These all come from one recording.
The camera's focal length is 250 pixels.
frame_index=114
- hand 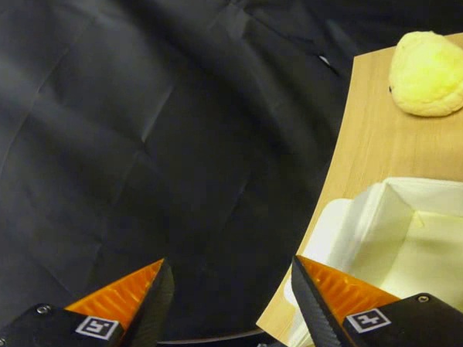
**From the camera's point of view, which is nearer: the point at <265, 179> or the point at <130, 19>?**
The point at <130, 19>.

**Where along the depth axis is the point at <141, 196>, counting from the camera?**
69.4 cm.

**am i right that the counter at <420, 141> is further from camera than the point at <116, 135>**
Nope.

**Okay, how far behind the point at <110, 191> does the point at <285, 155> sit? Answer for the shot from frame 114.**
25.6 cm.

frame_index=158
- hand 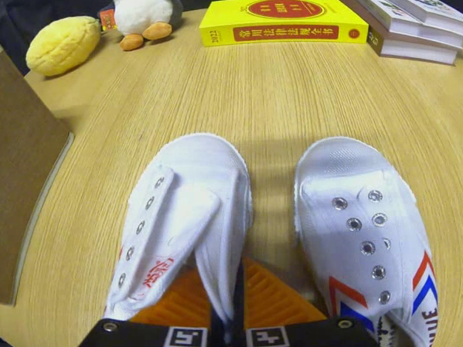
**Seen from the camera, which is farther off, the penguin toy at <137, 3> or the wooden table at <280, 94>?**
The penguin toy.

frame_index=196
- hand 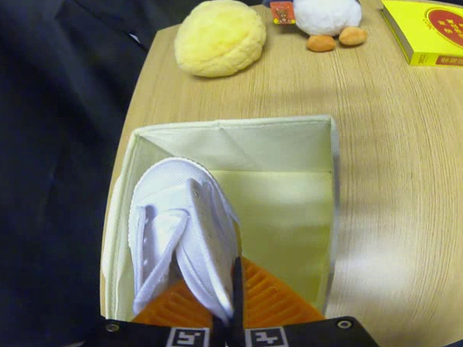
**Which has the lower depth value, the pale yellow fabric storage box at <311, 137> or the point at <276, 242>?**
The pale yellow fabric storage box at <311, 137>.

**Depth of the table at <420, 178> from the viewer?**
26.9 cm.

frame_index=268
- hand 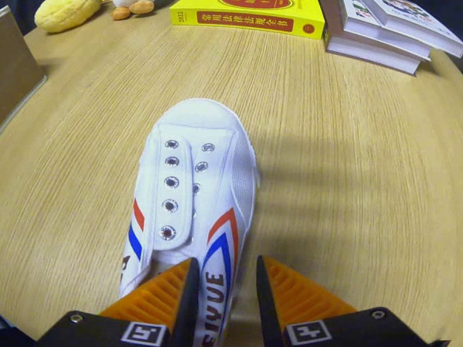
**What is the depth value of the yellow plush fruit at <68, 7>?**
35.1 cm.

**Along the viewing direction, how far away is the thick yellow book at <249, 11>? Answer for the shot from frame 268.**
32.4 cm.

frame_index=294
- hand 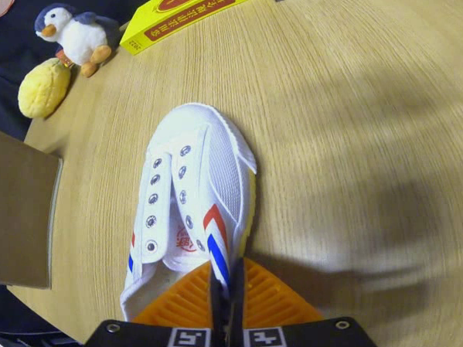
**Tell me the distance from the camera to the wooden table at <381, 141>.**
16.1 cm.

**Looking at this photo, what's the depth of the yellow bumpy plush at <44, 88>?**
44.6 cm.

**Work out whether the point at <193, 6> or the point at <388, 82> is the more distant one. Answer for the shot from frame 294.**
The point at <193, 6>.

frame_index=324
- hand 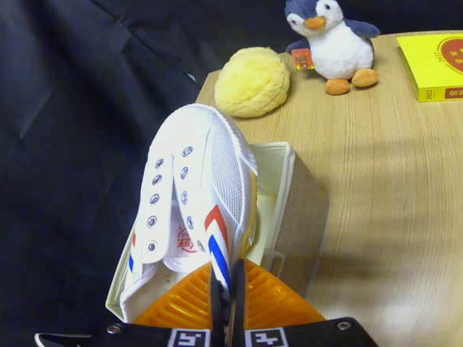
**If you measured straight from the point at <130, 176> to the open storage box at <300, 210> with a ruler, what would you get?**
82.5 cm.

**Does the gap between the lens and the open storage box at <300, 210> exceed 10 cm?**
Yep.

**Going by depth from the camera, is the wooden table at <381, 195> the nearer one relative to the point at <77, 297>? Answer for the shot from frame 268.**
Nope.

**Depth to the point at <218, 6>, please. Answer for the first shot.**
66.6 cm.

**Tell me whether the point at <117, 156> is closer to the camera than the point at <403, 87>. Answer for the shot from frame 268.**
Yep.

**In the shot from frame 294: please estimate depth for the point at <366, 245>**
14.6 cm.

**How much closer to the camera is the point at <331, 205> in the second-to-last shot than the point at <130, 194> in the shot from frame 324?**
76.4 cm.

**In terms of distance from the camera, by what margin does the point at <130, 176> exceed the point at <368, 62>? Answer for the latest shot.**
55.9 cm.

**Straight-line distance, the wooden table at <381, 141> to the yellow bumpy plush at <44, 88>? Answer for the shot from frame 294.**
65.1 cm.

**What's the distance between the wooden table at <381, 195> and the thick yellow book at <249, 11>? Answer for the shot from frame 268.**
35.6 cm.

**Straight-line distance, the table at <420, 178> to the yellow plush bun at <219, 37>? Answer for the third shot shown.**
37.3 cm.

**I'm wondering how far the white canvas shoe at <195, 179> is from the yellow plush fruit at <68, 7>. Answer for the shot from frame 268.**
56.4 cm.

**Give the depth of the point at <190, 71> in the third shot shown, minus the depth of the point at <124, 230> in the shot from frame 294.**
15.3 cm.

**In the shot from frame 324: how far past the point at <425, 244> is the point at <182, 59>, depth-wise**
66.0 cm.

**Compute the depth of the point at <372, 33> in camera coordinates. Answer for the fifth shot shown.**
18.8 cm.

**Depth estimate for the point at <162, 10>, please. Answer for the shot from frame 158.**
35.0 cm.

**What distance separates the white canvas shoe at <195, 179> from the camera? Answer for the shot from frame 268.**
17.0 cm.

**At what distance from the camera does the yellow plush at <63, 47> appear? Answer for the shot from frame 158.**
34.4 cm.

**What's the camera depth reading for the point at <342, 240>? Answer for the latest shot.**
31.5 cm.

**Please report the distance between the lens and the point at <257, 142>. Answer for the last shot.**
49.6 cm.

